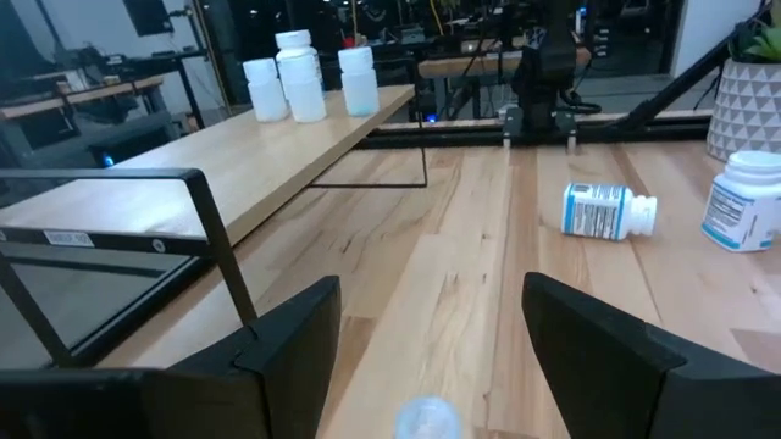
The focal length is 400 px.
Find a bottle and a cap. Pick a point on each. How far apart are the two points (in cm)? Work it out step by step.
Bottle: at (605, 214), depth ≈ 39.3 cm
Cap: at (297, 38), depth ≈ 38.7 cm
Difference across the image ≈ 35.2 cm
Depth difference = 39.3 - 38.7 = 0.6 cm
Distance = √(difference across the image² + depth difference²) = √(35.2² + 0.6²) = 35.2 cm
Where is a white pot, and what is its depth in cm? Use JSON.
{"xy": [747, 117], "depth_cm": 49.6}
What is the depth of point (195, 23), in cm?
345.2
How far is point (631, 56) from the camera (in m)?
3.387
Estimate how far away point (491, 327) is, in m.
0.320
